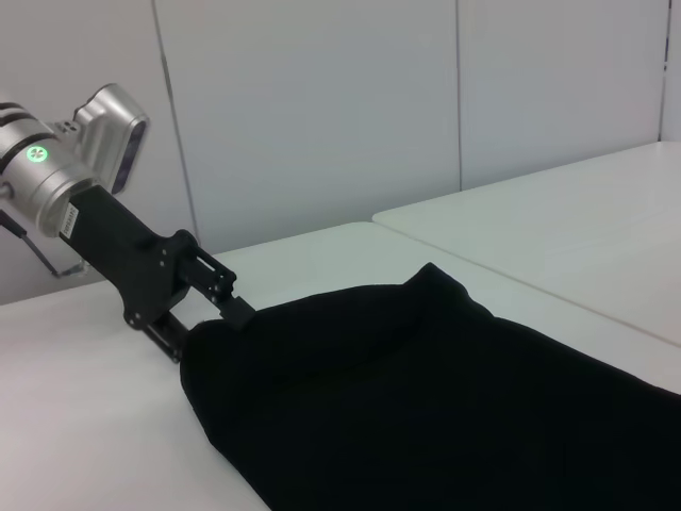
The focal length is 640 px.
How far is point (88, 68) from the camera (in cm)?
72.3
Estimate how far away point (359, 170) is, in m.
0.892
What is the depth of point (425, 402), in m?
0.416
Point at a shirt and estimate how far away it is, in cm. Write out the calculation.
Position in the image: (448, 404)
Edges: (183, 386), (655, 386)
Span in pixels = 655 - 183 = 472 px
True span ≈ 31.9 cm
Depth = focal length · true span / span in pixels = 640 · 31.9 / 472 = 43.3 cm
